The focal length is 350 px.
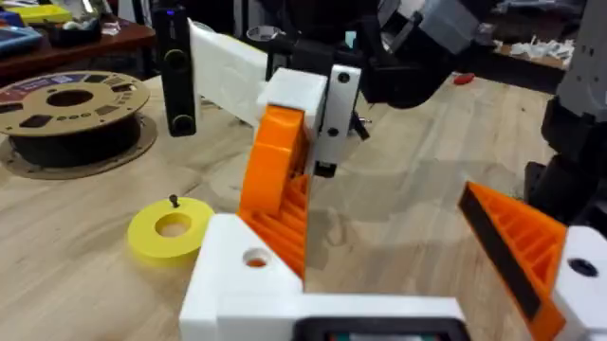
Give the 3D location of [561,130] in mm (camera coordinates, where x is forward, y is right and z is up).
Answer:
(356, 270, 45)

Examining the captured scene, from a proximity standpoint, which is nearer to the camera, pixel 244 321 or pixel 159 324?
pixel 244 321

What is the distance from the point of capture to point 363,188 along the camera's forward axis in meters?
0.466

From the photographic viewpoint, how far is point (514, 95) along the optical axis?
0.792 metres

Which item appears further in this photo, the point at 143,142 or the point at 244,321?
the point at 143,142

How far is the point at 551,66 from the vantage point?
1.692m

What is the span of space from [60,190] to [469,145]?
604 mm

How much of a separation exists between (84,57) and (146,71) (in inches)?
56.44

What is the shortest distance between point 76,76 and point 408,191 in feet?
1.708

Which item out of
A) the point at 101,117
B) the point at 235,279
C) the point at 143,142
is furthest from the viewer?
the point at 143,142

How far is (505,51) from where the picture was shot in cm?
175.3

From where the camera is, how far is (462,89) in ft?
2.609

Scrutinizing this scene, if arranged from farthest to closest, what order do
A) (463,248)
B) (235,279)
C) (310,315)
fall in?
(463,248) → (235,279) → (310,315)

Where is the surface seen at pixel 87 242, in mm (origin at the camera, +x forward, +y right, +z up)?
(355, -219, -71)

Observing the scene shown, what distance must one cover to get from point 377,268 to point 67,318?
28.5 centimetres

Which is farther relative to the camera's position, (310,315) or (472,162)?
(472,162)

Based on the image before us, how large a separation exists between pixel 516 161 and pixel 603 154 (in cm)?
22.9

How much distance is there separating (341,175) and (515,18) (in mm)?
1916

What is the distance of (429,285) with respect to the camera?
345mm

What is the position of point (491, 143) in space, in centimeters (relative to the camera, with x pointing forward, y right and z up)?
(59.3, 32.8, 5.2)

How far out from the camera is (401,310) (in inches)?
3.91

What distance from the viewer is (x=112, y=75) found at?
21.22 inches

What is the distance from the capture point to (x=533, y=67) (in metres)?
1.742
